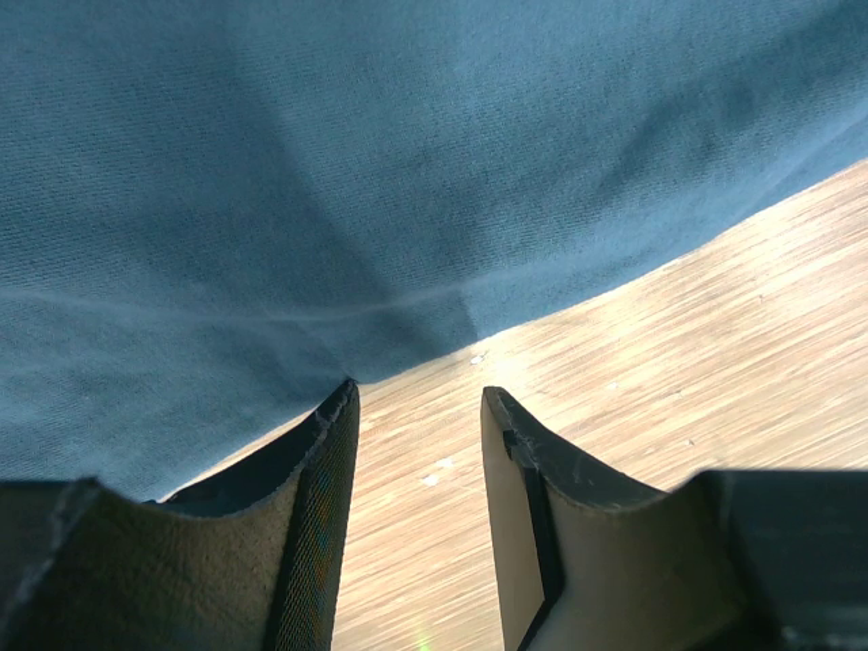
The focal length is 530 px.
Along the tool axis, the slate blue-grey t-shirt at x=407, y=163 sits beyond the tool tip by 16 mm.
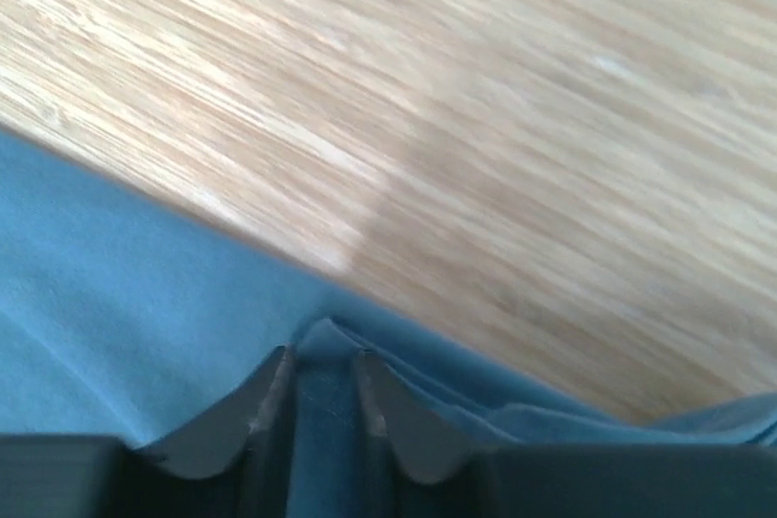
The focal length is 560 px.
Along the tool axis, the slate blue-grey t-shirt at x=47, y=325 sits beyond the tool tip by 18 mm.
